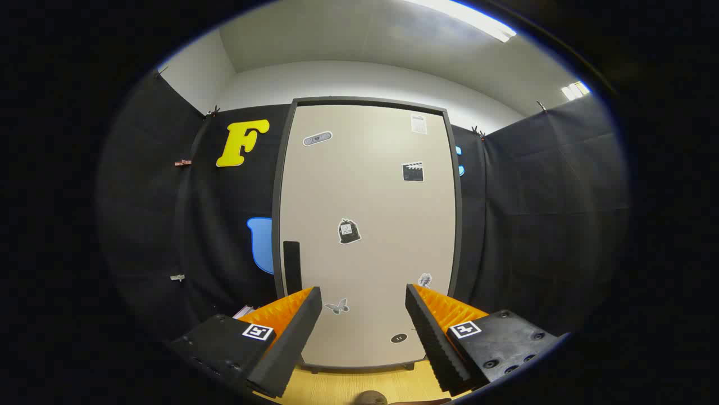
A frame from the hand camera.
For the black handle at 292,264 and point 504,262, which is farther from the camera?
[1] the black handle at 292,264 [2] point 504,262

2

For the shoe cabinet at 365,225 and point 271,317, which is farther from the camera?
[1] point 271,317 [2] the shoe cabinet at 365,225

2

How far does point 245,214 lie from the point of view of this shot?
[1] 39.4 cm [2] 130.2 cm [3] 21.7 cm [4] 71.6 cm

4

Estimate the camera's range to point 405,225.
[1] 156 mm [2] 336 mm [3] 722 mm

2

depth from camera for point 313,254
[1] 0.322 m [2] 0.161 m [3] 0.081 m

1

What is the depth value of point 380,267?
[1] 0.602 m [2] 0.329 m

2

